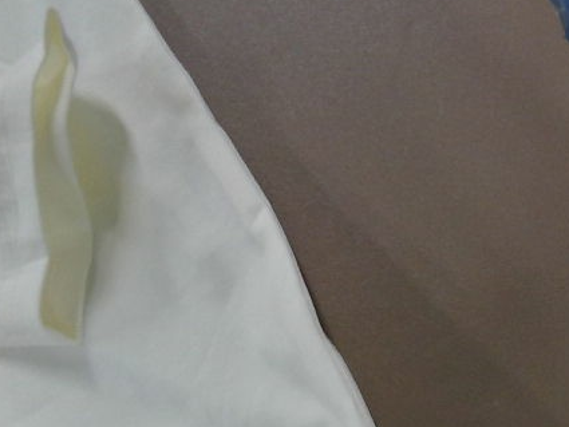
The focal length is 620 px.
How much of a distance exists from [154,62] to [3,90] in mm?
51

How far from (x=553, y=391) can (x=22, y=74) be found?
0.19 meters

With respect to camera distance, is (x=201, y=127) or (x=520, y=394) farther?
(x=201, y=127)

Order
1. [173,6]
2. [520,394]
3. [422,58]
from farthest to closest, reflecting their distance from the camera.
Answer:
1. [173,6]
2. [422,58]
3. [520,394]

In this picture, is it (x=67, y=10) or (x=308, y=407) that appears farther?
(x=67, y=10)

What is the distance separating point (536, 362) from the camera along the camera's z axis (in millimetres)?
185

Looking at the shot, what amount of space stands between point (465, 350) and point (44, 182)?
143mm

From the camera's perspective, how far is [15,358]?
223mm

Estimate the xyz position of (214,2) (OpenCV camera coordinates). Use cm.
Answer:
(-2.5, -7.6, 22.9)

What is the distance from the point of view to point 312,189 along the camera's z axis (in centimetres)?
21.0

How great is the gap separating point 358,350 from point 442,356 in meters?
0.03

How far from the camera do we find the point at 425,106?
20.5cm

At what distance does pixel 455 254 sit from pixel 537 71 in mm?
65

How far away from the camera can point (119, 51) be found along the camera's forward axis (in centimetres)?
23.2

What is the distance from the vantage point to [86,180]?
22.7 cm

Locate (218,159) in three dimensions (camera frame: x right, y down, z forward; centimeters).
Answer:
(-2.2, -1.8, 21.6)

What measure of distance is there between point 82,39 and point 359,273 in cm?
13.3

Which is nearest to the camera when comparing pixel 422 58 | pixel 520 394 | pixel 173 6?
pixel 520 394

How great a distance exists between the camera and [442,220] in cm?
19.8

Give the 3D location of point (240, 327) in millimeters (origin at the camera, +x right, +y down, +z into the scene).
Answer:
(-15, 38, 205)

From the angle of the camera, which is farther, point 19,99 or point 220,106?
point 220,106

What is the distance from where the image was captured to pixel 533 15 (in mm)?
201

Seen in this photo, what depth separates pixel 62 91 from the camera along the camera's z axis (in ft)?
0.66
